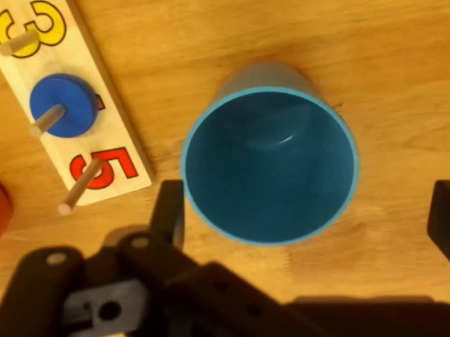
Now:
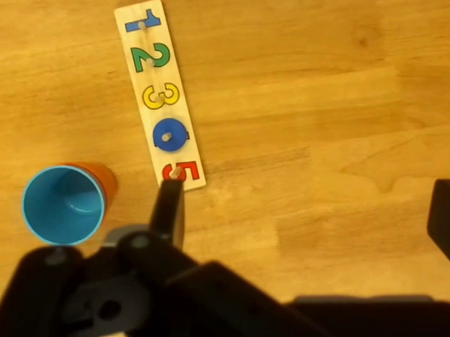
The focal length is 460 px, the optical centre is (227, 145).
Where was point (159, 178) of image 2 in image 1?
[67, 180]
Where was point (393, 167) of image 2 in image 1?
out of view
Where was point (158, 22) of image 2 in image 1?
out of view
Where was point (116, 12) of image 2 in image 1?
out of view
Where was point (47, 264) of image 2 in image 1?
on the gripper
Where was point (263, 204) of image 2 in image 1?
hidden
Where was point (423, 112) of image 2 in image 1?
out of view
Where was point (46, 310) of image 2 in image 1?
on the gripper
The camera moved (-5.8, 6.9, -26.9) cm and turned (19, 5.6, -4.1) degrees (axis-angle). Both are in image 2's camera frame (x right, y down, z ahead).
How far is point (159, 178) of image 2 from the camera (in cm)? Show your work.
Same point in image 1: (67, 180)
Lens distortion: small
Corrected for the turn = (67, 180) rotated by (-19, -5.6, 4.1) degrees = (-10, 333)
Parallax in x = -10 - 159 = -169 px
Pixels from centre = -10 - 227 = -237 px
Depth = (focal length × move right - pixels from centre × move ahead) / parallax = (460 × (-5.8) - (-237) × (-26.9)) / (-169) = (-2668 - 6375.3) / (-169) = -9043.3 / (-169) = 53.5 cm
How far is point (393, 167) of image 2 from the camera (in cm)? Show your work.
Same point in image 1: out of view, so can't triangulate
Depth by eye ≈ 54.0 cm
